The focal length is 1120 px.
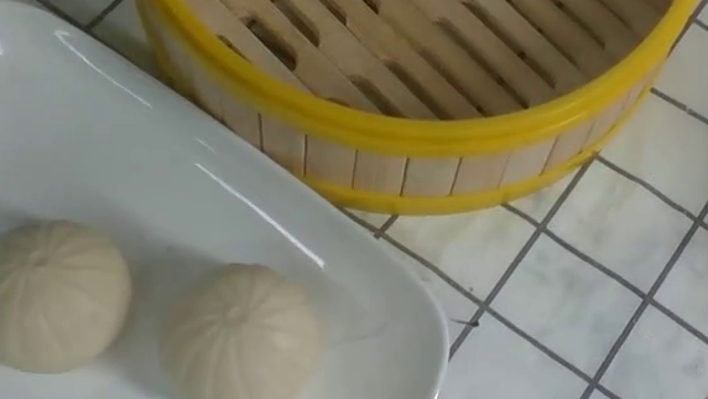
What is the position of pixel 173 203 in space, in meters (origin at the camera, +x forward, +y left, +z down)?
(0.417, 0.066, 0.002)

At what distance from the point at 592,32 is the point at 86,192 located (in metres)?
0.201

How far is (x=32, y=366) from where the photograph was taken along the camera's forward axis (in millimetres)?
374

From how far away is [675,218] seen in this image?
427 mm

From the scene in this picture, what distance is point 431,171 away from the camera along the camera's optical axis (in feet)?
1.282

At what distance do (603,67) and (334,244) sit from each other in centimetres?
12.3

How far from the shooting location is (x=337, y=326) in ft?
1.305

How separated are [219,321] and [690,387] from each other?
0.562 ft

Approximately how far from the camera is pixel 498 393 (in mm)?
398

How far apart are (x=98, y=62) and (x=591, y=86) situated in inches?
7.18

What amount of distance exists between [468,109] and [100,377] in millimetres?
162

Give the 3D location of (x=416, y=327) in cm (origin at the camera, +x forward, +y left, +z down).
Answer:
(38.7, -2.2, 4.4)

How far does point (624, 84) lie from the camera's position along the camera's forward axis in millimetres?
383

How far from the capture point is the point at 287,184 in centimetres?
40.6

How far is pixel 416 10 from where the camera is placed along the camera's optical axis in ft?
1.418

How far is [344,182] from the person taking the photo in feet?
1.343

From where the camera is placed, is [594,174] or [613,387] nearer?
[613,387]

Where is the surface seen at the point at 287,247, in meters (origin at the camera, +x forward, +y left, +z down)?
(0.408, 0.024, 0.017)

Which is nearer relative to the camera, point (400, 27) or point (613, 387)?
point (613, 387)

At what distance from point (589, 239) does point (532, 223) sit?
0.074 feet
